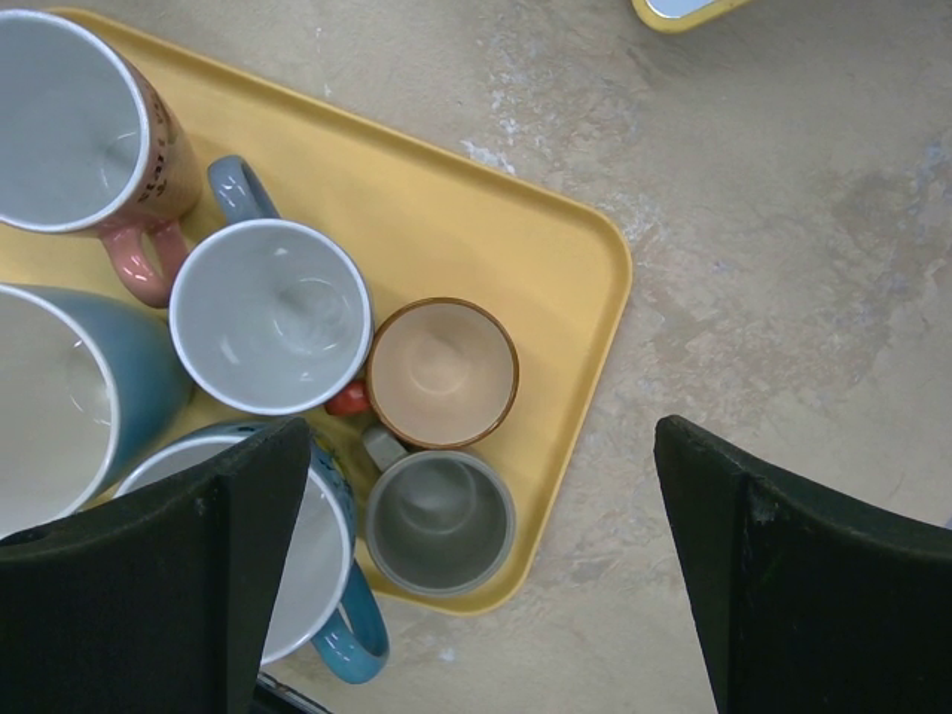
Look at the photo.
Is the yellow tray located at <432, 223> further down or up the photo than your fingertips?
The yellow tray located at <432, 223> is further up in the photo.

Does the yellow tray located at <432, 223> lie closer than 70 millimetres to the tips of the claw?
No

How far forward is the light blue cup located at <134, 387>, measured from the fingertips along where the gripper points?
It's 3.5 centimetres.

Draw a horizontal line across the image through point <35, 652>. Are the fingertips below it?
No.

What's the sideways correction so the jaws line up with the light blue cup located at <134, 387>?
Maybe 11.7 centimetres left.

